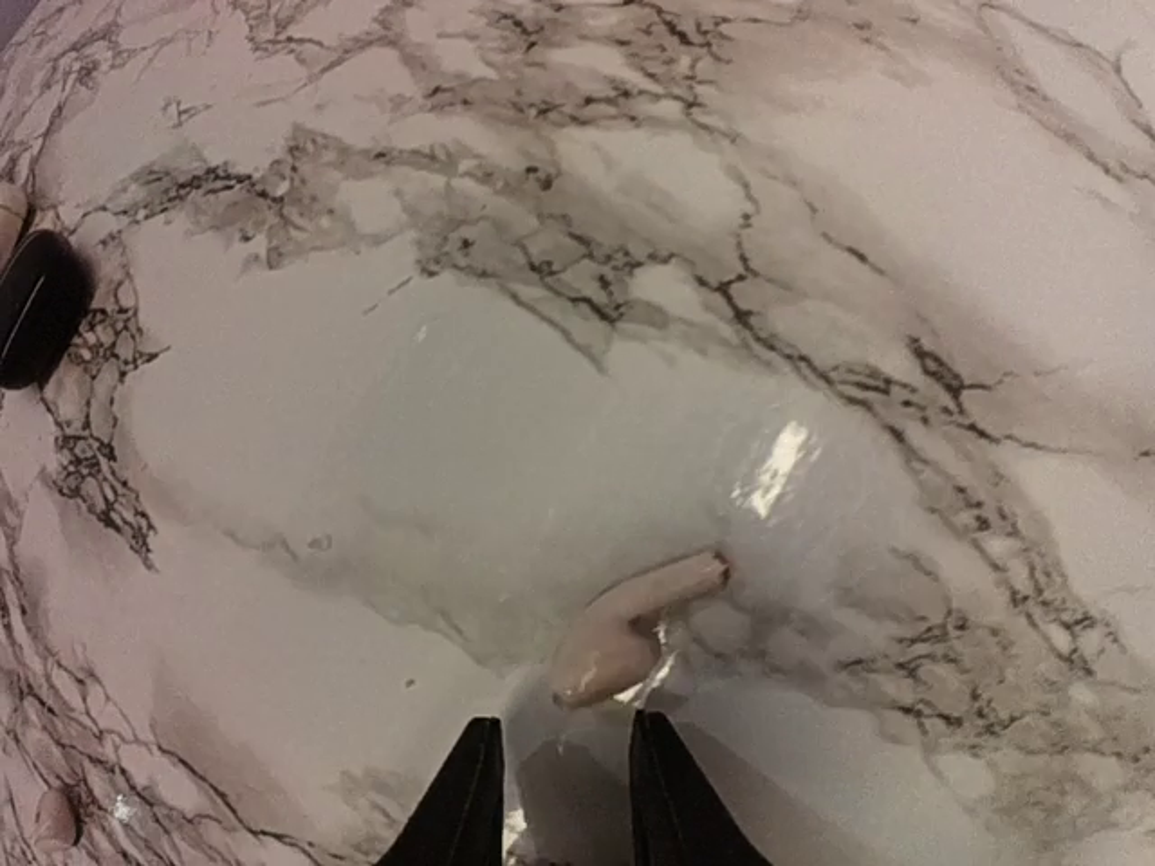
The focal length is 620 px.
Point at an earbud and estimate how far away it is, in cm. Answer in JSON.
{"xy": [636, 617], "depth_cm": 10.0}
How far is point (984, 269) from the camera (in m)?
0.097
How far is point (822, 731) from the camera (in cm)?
8.9
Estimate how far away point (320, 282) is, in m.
0.134
